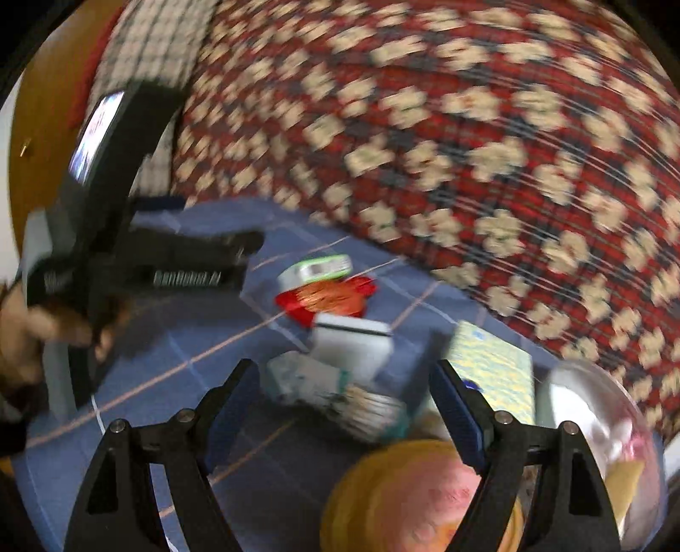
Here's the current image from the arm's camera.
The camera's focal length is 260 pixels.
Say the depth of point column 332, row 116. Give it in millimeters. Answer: Somewhere near 391 mm.
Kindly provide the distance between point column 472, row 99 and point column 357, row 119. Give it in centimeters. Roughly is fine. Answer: I'd say 19 cm.
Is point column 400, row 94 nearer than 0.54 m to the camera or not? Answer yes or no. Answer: yes
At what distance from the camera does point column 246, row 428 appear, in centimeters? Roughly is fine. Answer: Maybe 15 cm.
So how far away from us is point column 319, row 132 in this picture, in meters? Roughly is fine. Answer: I'd say 0.42 m.
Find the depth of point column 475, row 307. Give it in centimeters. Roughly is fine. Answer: Roughly 37 cm from the viewpoint.
